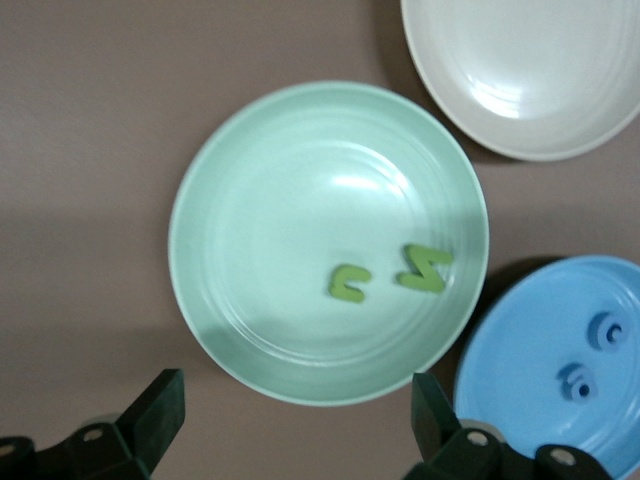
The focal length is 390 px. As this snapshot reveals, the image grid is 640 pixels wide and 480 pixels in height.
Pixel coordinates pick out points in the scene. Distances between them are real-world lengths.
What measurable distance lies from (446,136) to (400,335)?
0.132 meters

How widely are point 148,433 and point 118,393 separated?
5.96 inches

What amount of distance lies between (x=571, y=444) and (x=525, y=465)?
0.283 m

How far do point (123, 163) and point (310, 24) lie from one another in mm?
140

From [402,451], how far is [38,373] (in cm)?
25.3

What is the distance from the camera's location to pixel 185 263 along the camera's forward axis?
221 millimetres

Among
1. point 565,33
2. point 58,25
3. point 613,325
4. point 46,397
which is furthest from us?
point 613,325

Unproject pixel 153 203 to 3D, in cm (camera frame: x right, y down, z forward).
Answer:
(-10.2, -2.5, 23.3)

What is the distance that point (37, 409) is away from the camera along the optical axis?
237mm

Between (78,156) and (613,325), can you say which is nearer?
(78,156)

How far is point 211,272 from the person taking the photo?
0.768ft

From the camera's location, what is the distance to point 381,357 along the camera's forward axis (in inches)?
10.21

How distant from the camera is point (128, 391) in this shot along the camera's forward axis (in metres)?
0.246

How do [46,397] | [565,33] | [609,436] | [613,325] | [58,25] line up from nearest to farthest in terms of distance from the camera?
[58,25] < [46,397] < [565,33] < [613,325] < [609,436]

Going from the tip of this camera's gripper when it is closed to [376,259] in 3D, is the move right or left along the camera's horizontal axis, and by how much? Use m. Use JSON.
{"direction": "right", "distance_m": 0.046}

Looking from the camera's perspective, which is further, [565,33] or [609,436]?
[609,436]

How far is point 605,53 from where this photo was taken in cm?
26.3

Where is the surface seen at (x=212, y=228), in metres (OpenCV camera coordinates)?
(-0.066, -0.009, 0.231)

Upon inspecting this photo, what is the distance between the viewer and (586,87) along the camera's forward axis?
264 mm

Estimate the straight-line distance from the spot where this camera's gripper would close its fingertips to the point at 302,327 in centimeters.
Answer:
9.2

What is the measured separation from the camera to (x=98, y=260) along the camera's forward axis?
0.759ft

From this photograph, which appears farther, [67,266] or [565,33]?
[565,33]

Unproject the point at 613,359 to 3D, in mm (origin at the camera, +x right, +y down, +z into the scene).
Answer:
(233, 93, 309)

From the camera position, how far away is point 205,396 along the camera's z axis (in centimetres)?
25.6

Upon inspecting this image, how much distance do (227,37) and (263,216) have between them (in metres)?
0.107

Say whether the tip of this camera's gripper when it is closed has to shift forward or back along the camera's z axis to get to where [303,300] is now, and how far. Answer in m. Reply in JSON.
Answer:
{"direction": "forward", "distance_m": 0.089}

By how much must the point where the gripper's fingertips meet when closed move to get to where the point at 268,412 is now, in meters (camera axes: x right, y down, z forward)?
(-0.027, 0.054, 0.102)
